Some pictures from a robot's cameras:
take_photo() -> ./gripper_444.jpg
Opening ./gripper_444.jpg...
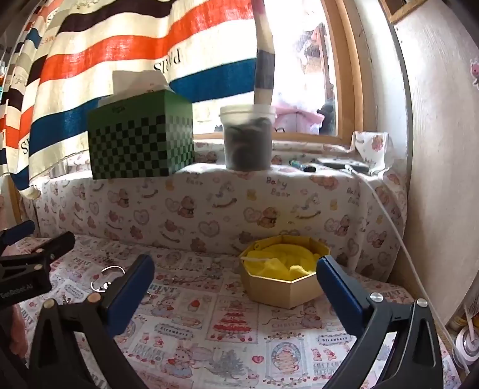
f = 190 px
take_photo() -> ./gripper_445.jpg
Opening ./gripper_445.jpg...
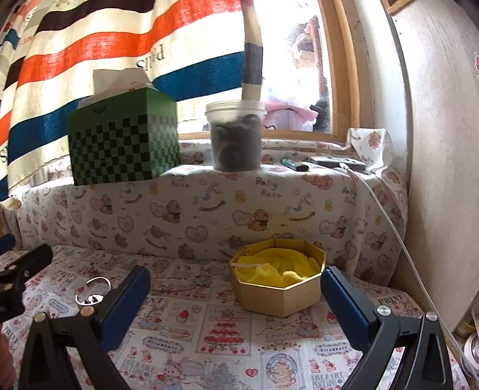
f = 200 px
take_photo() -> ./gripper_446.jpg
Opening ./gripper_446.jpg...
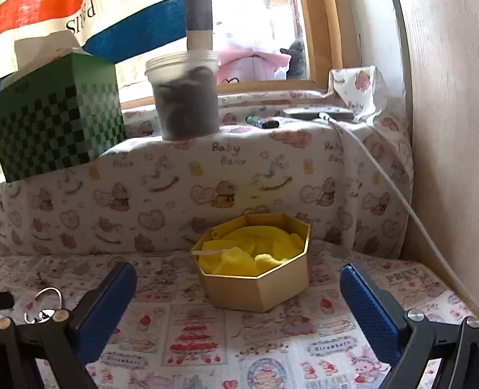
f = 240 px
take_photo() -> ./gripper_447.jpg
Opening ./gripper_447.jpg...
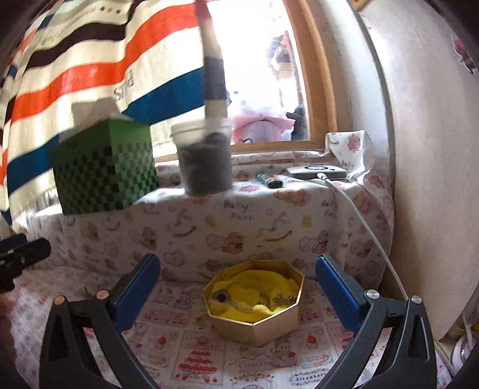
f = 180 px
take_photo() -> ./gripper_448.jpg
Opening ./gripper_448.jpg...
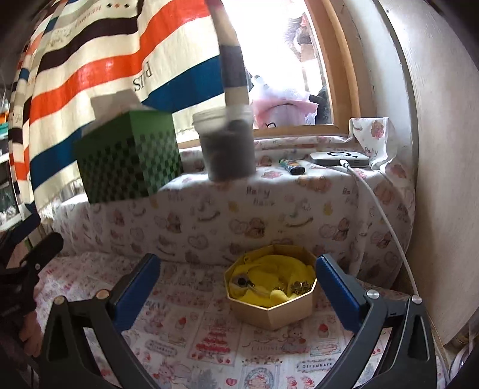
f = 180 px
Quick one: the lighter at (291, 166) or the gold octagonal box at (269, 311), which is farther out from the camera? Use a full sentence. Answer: Between the lighter at (291, 166) and the gold octagonal box at (269, 311), the one that lies farther from the camera is the lighter.
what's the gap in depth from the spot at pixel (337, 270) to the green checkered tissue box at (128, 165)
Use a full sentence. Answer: Along the optical axis, the green checkered tissue box at (128, 165) is offset behind the spot at pixel (337, 270) by 14.7 centimeters.
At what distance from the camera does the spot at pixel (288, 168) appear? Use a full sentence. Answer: The distance from the camera to the spot at pixel (288, 168) is 25.0 centimeters.
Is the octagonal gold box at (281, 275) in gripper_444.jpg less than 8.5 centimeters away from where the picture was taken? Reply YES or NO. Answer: NO
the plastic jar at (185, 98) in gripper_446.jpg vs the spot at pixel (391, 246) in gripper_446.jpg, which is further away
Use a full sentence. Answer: Checking the plastic jar at (185, 98) in gripper_446.jpg against the spot at pixel (391, 246) in gripper_446.jpg, the farther from the camera turns out to be the spot at pixel (391, 246) in gripper_446.jpg.
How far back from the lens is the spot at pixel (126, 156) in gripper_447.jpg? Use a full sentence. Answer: The spot at pixel (126, 156) in gripper_447.jpg lies at roughly 22.7 centimeters from the camera.
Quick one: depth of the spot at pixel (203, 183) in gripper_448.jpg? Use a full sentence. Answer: The spot at pixel (203, 183) in gripper_448.jpg is at a depth of 25.6 centimeters.
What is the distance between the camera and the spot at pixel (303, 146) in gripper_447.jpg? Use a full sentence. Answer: Along the camera's viewing axis, the spot at pixel (303, 146) in gripper_447.jpg is 36.1 centimeters out.
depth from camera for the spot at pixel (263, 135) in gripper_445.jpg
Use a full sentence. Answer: The picture puts the spot at pixel (263, 135) in gripper_445.jpg at a depth of 40.9 centimeters.
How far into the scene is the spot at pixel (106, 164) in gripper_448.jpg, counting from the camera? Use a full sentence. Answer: The spot at pixel (106, 164) in gripper_448.jpg appears at a camera distance of 23.4 centimeters.
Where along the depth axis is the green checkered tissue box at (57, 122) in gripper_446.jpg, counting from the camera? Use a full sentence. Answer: The green checkered tissue box at (57, 122) in gripper_446.jpg is at a depth of 20.7 centimeters.
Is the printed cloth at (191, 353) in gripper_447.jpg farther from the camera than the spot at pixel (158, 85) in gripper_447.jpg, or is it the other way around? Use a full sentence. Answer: Of the printed cloth at (191, 353) in gripper_447.jpg and the spot at pixel (158, 85) in gripper_447.jpg, the more remote from the camera is the spot at pixel (158, 85) in gripper_447.jpg.
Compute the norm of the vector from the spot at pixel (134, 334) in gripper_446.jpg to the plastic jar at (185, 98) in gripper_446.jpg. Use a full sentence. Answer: Measured point to point, the spot at pixel (134, 334) in gripper_446.jpg and the plastic jar at (185, 98) in gripper_446.jpg are 25.2 centimeters apart.
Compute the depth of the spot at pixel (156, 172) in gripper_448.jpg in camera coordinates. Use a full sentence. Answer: Relative to the camera, the spot at pixel (156, 172) in gripper_448.jpg sits at a depth of 26.8 centimeters.
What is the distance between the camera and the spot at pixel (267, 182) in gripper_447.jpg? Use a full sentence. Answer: The camera's distance to the spot at pixel (267, 182) in gripper_447.jpg comes out to 25.2 centimeters.
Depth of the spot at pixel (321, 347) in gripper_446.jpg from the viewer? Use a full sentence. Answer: From the lens, the spot at pixel (321, 347) in gripper_446.jpg is about 15.2 centimeters away.
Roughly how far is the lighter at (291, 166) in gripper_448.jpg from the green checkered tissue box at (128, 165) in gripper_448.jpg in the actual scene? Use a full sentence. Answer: The distance from the lighter at (291, 166) in gripper_448.jpg to the green checkered tissue box at (128, 165) in gripper_448.jpg is 23.4 centimeters.
